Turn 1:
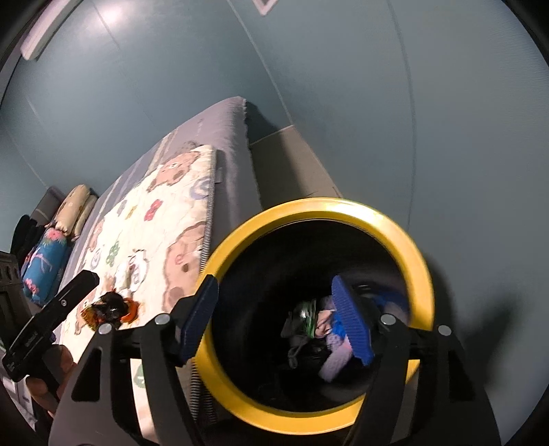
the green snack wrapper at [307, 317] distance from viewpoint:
37.0 centimetres.
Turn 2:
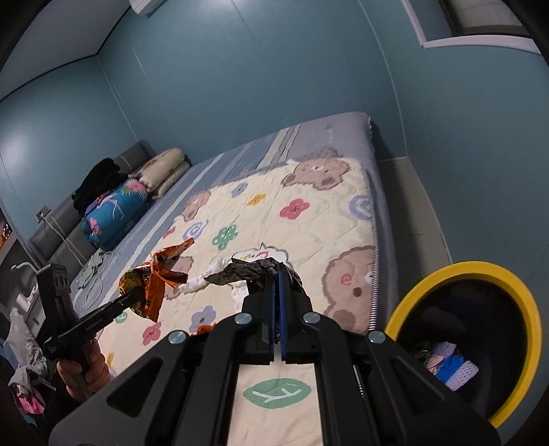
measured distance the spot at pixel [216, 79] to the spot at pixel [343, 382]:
198.0 centimetres.
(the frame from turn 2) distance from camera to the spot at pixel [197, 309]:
45.4 centimetres.
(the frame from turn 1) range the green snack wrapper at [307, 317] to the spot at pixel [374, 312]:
32.0 centimetres.
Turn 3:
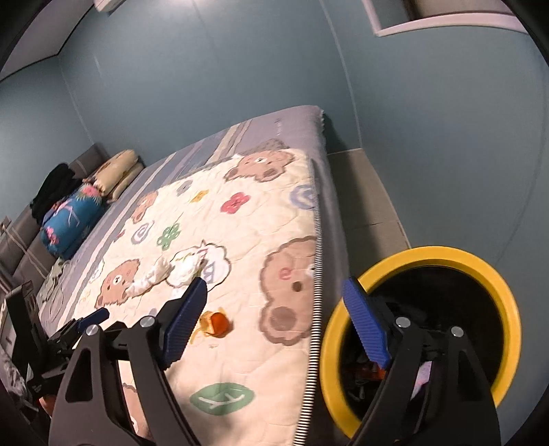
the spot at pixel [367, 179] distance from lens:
127.4 centimetres.
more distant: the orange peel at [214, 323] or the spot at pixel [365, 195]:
The spot at pixel [365, 195].
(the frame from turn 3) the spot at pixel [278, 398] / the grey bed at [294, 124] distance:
112.8 centimetres.
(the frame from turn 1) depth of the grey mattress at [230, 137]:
81.9 centimetres.
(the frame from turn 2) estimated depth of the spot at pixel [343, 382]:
4.8 centimetres.
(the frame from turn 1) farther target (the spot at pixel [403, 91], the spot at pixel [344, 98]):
The spot at pixel [344, 98].
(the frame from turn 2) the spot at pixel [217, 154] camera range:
200.5 centimetres.
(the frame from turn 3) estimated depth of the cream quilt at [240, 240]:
43.2 centimetres.
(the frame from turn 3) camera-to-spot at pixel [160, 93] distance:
138.4 centimetres.
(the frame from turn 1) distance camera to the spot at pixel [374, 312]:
8.3 centimetres.
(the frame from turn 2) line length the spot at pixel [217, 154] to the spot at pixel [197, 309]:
183.9 centimetres.
